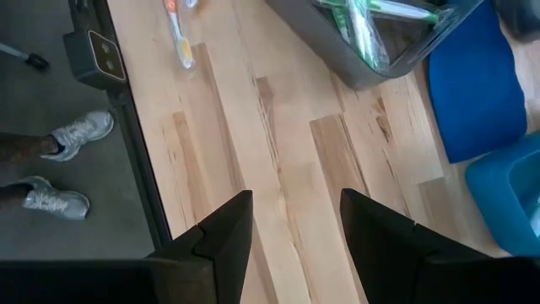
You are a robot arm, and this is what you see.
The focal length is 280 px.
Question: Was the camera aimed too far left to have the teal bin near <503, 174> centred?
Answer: yes

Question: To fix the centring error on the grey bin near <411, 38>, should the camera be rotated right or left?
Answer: right

